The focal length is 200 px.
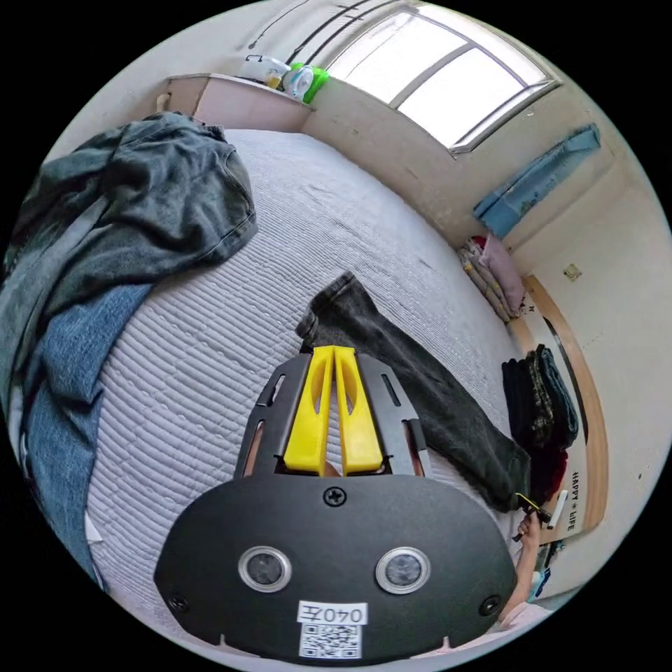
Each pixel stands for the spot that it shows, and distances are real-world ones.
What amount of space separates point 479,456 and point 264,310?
489 millimetres

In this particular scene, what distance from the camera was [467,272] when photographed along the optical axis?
1.38 m

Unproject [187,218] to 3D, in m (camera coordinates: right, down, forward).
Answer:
(-0.191, -0.158, 0.175)

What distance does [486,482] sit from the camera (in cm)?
30.3

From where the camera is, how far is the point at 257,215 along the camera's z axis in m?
0.32

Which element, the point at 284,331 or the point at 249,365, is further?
the point at 284,331

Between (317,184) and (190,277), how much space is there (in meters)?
0.62

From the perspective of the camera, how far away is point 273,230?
12.85 inches

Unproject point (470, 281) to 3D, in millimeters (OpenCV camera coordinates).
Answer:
(1046, -496, 1321)

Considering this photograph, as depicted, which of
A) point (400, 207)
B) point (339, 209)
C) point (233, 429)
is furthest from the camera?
point (400, 207)

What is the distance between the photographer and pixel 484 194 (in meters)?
1.23

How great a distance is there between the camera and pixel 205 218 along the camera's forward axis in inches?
7.63

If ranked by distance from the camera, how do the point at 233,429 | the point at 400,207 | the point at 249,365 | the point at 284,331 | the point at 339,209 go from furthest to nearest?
the point at 400,207 > the point at 339,209 > the point at 284,331 > the point at 249,365 > the point at 233,429

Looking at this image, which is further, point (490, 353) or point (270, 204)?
point (490, 353)

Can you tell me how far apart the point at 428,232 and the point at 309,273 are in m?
1.33

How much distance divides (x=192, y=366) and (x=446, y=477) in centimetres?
42.6

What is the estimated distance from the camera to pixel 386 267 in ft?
1.67

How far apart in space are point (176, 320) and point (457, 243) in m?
2.27

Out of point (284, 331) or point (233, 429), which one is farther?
point (284, 331)

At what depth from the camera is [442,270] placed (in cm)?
89.4

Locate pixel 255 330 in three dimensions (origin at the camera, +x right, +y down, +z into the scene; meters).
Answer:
(-0.098, -0.015, 0.222)

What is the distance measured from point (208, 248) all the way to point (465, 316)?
94.0cm

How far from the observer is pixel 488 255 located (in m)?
1.28
